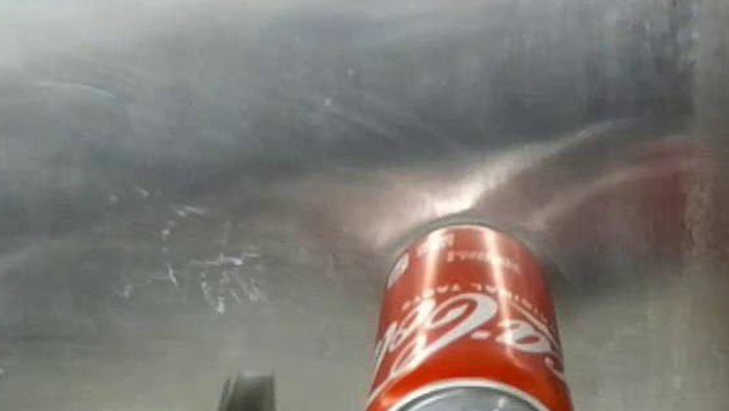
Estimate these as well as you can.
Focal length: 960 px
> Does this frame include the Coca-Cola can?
Yep.
